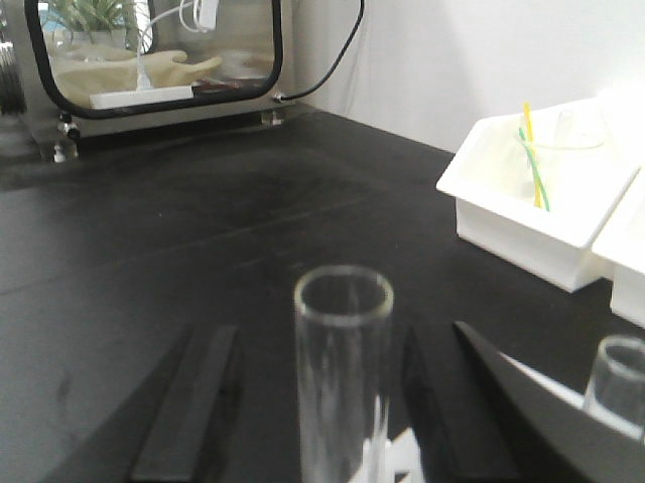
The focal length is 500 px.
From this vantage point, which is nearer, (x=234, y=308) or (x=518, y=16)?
(x=234, y=308)

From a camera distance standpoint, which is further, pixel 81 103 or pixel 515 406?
pixel 81 103

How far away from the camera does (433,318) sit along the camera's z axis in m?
0.424

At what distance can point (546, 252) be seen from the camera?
43.3 centimetres

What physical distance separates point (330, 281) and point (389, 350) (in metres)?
0.232

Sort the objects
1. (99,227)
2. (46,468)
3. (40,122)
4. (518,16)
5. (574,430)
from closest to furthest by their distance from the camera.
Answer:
(574,430) → (46,468) → (99,227) → (518,16) → (40,122)

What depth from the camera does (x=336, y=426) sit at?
137 mm

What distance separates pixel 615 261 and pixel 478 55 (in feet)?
1.432

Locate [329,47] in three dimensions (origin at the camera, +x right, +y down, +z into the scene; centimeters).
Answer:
(1.2, -35.6, 100.1)

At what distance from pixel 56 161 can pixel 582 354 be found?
762 millimetres

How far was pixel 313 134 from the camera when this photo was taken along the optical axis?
969 millimetres

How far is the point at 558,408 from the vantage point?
0.077m

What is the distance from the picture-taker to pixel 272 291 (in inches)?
18.19

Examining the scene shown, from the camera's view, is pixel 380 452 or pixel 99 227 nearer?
pixel 380 452

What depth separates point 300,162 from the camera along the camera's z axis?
2.718 ft

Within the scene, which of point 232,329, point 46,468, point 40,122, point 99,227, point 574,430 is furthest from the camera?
point 40,122

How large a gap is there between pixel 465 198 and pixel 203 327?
27.0cm

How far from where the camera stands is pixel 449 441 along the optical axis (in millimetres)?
76

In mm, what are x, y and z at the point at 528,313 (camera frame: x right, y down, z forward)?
(174, 75, 428)

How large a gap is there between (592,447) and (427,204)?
2.017ft

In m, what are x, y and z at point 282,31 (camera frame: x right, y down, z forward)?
(-0.073, -0.350, 0.902)

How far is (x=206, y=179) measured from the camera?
0.745m

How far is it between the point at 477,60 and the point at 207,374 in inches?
28.39
